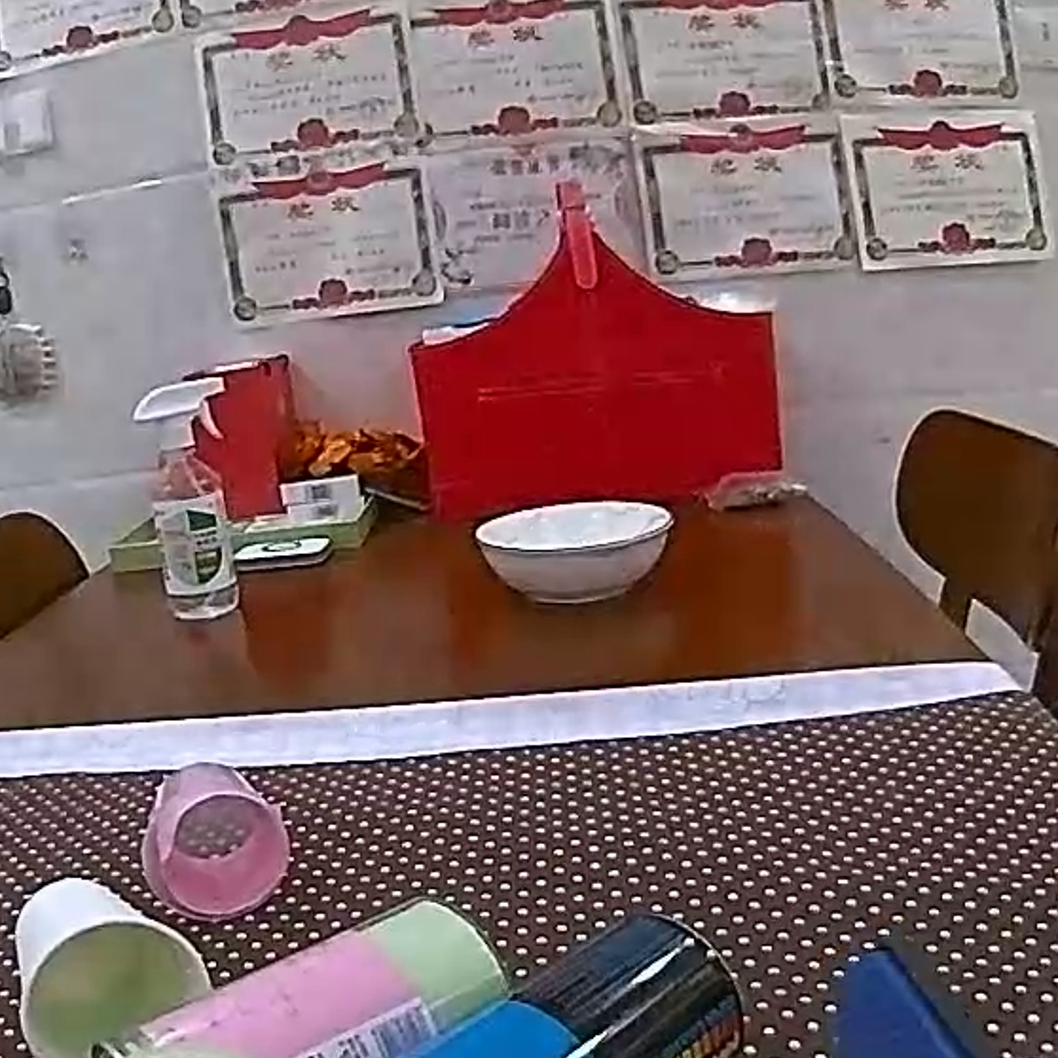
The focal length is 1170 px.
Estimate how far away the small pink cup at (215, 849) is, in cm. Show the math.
Real size ≈ 7.1 cm
Opposite edges: (159, 793), (264, 898)
Apparent size = √((264 − 159)² + (898 − 793)²) = 148 px
Depth = focal length × real size ÷ apparent size = 1170 × 7.1 ÷ 148 = 56.1 cm
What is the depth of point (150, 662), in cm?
97.6
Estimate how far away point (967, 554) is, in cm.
109.8
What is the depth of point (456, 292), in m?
1.465
